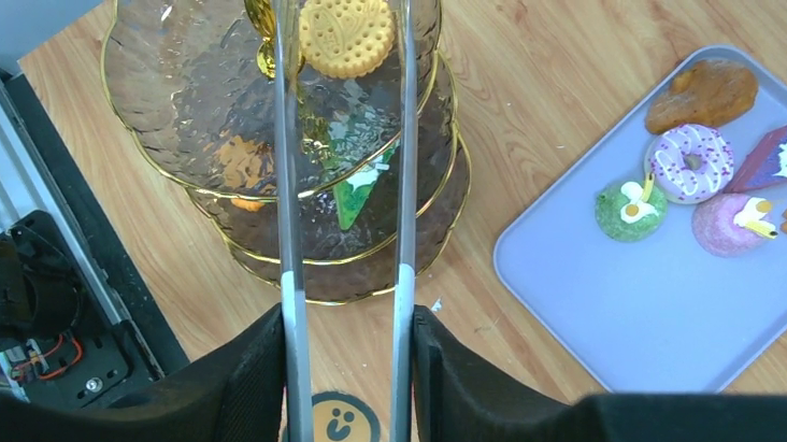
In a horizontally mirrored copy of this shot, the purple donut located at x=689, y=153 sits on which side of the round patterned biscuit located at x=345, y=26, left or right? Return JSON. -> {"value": "left"}
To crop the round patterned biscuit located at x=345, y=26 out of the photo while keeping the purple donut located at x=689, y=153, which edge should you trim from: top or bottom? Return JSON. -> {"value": "top"}
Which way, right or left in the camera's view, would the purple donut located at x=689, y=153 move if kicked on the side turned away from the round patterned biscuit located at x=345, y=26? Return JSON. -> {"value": "left"}
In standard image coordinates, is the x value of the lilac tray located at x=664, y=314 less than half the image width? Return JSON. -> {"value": "no"}
